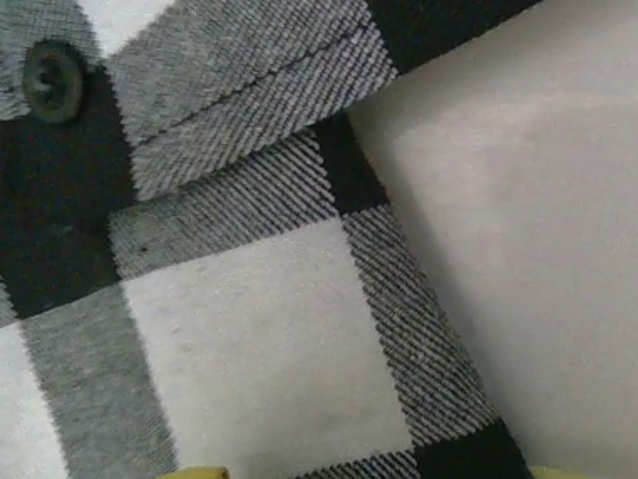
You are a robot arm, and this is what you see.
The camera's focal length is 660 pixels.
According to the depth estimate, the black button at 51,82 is 0.10 metres from the camera.
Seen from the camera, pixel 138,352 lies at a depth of 0.11 metres.
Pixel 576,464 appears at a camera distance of 0.10 metres.
